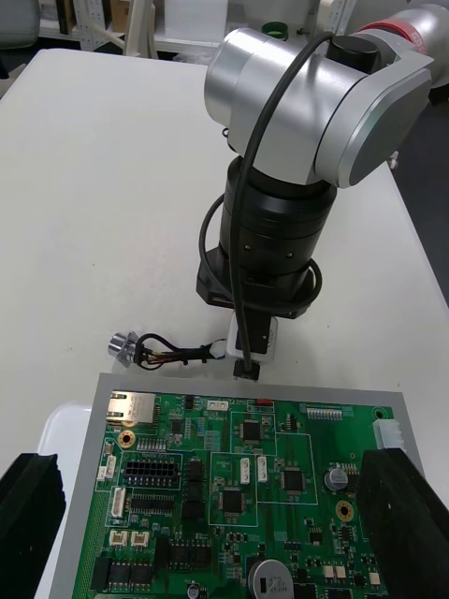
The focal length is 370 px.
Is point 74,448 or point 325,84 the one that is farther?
point 74,448

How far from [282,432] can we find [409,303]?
0.351m

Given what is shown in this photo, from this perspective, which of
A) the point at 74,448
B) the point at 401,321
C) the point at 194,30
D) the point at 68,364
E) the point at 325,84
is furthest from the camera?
the point at 194,30

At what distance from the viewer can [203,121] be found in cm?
68.8

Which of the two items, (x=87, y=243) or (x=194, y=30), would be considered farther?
(x=194, y=30)

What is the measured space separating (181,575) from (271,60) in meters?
0.282

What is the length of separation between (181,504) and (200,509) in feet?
0.034

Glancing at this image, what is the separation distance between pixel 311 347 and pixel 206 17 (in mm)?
2539

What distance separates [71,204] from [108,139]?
0.169 metres

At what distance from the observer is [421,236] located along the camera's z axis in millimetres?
1882

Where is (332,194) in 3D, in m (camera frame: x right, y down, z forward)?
(0.084, -0.079, 0.278)

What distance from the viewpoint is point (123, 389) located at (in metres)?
0.214

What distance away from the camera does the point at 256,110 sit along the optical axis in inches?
9.05

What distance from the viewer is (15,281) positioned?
1.453 feet

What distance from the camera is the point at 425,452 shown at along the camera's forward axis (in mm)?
368

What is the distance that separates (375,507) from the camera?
0.098 metres

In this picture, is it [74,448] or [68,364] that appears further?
[68,364]

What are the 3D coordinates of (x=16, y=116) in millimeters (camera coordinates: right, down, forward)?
(-363, -322, 643)

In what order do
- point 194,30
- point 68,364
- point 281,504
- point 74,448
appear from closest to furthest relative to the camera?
point 281,504
point 74,448
point 68,364
point 194,30

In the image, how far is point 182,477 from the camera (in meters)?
0.192

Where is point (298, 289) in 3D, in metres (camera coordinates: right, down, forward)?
(0.071, -0.008, 0.338)

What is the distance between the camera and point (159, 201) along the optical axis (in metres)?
0.547

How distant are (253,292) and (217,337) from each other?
5.07 inches
